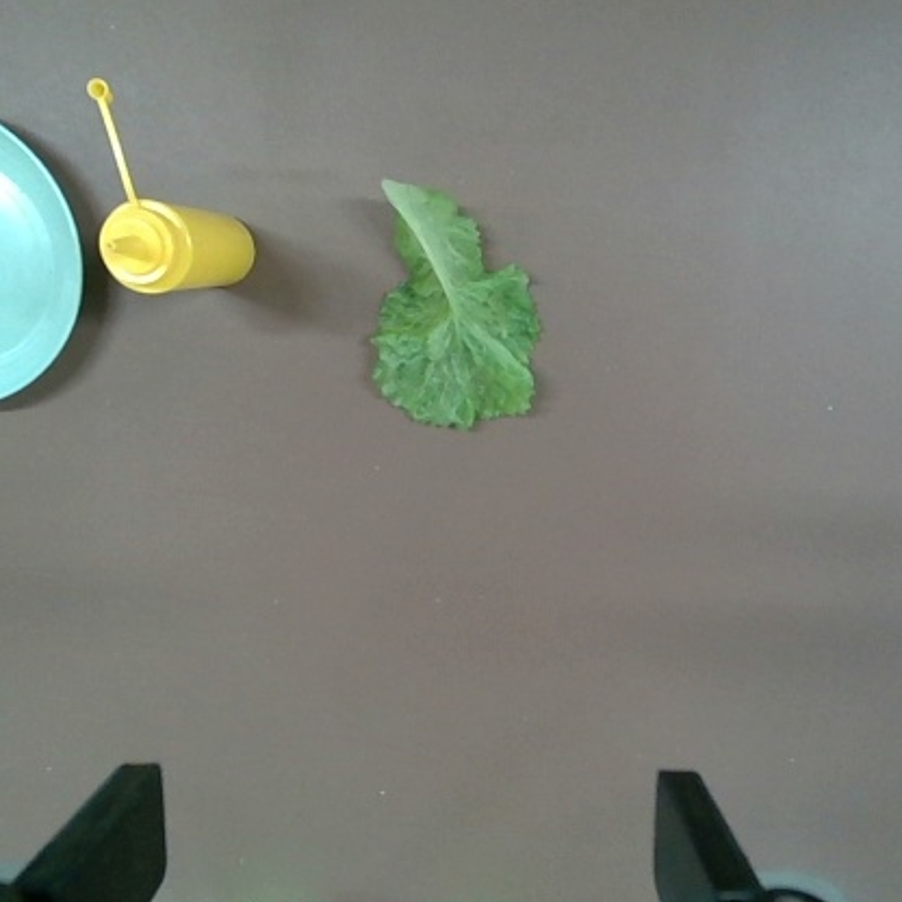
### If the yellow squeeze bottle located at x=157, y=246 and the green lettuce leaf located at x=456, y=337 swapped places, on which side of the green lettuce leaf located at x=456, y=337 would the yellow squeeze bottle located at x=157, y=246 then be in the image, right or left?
right

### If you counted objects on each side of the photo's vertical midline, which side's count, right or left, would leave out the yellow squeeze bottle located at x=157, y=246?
right

